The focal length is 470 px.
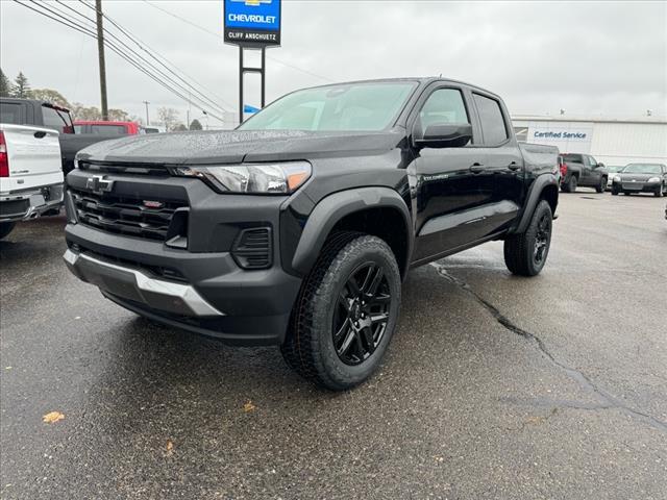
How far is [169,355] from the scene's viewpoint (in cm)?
301

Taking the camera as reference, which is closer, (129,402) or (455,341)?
(129,402)

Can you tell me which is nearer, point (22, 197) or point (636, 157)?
point (22, 197)

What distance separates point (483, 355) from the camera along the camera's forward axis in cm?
309

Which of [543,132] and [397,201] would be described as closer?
[397,201]

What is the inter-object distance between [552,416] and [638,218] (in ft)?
37.5

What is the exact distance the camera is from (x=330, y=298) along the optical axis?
230 centimetres

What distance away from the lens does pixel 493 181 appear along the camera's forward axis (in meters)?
3.93

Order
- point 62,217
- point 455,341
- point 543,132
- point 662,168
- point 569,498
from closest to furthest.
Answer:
point 569,498
point 455,341
point 62,217
point 662,168
point 543,132

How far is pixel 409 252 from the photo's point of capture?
9.53ft

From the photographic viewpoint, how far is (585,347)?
329 cm

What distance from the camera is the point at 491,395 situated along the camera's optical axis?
2600 millimetres

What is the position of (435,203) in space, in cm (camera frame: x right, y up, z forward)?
(69, 32, 317)

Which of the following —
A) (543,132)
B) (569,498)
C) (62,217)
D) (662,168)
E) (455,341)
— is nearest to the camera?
(569,498)

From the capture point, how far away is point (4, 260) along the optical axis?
17.6 ft

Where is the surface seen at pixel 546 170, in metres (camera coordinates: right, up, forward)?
(2.26, 0.84, 4.93)

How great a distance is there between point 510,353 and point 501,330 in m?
0.42

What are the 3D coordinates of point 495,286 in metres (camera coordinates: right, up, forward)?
(1.64, -0.37, 4.71)

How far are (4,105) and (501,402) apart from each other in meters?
7.99

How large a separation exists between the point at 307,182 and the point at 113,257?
41.6 inches

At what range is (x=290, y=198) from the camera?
82.7 inches

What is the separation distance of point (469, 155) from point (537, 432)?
6.78ft

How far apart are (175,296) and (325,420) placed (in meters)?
0.97
